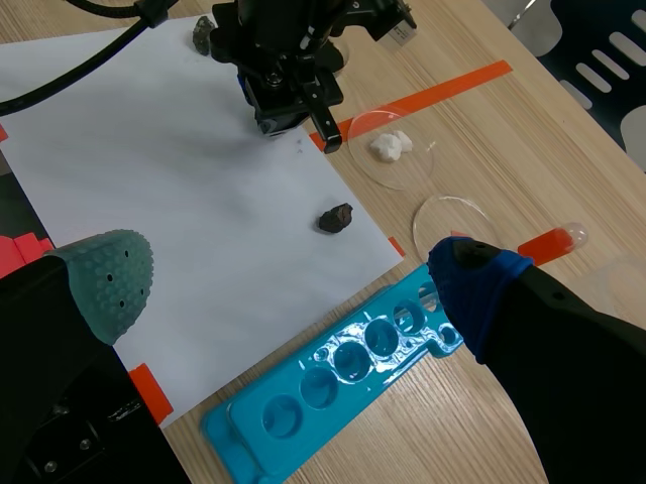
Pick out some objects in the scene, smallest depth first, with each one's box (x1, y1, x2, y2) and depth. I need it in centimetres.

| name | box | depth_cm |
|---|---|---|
| blue test tube rack | [202, 265, 463, 484] | 22.3 |
| white paper sheet | [0, 19, 401, 425] | 29.6 |
| dark brown rock | [318, 204, 353, 233] | 30.5 |
| dark brown rock | [193, 16, 215, 55] | 33.7 |
| white rock | [369, 133, 402, 162] | 36.1 |
| clear glass petri dish | [413, 195, 502, 262] | 36.3 |
| white rock | [394, 130, 413, 153] | 37.7 |
| clear glass petri dish | [348, 108, 435, 191] | 37.8 |
| clear glass petri dish | [329, 37, 350, 78] | 41.6 |
| black plastic chair | [538, 0, 646, 150] | 85.8 |

